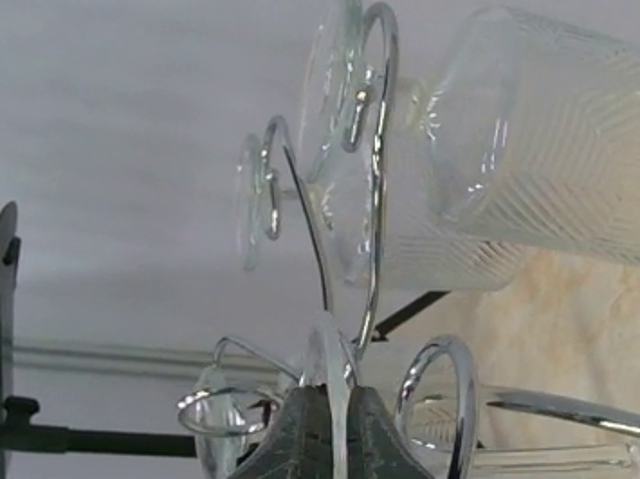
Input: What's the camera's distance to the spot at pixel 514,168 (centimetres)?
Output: 21.3cm or so.
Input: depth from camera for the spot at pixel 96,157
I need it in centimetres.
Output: I'd estimate 71.3cm.
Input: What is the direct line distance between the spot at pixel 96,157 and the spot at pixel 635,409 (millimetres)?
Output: approx 501mm
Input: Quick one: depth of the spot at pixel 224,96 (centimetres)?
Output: The depth is 65.2cm.
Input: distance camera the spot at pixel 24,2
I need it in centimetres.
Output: The spot at pixel 24,2 sits about 56.7cm away.
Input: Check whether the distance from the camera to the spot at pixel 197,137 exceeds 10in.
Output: Yes
